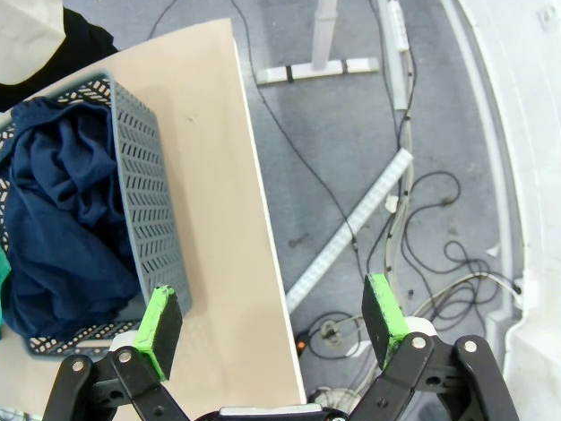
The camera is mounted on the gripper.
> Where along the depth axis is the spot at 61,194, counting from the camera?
244 millimeters
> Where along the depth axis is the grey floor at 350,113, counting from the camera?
1257 millimeters
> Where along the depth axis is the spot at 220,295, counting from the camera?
401 millimeters
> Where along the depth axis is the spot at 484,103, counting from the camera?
1196 millimeters
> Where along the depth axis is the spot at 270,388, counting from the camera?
398 millimeters
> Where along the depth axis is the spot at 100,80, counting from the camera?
290 millimeters
